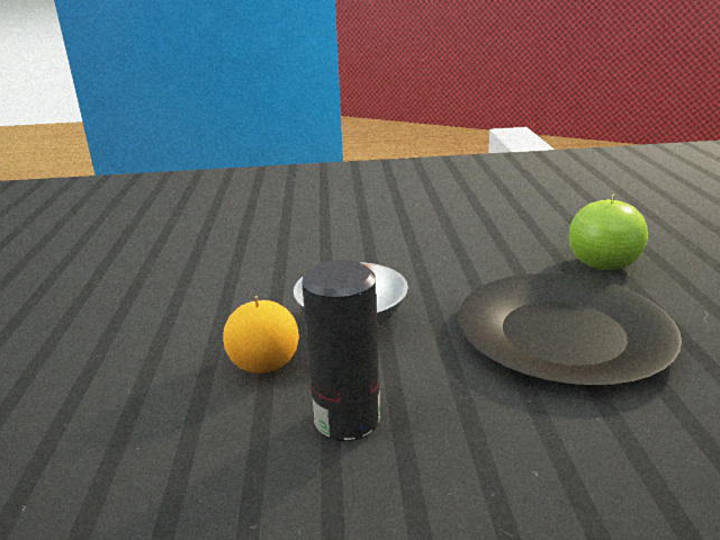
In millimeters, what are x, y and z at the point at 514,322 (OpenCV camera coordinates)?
(153, 52, 625)

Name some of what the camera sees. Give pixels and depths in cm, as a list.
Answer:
- can [342,348]: 44.3 cm
- plate [569,329]: 61.1 cm

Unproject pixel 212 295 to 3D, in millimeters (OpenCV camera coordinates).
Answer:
(-167, 29, 708)

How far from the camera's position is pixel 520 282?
680 mm

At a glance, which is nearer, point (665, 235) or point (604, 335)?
point (604, 335)

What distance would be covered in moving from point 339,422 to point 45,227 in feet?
2.131

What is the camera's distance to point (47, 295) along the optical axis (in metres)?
0.722

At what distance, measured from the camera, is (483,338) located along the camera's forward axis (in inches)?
23.10

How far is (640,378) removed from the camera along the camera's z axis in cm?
52.0

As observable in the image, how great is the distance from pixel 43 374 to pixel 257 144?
1.257 meters

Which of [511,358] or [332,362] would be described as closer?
[332,362]

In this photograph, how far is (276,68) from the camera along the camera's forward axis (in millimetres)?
1667

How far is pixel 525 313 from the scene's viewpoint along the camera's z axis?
2.100 ft

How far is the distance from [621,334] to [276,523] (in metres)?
0.369

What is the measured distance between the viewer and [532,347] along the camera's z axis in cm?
58.5

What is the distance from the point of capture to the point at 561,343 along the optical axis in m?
0.589

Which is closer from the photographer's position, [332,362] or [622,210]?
[332,362]

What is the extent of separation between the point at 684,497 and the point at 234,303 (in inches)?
18.03
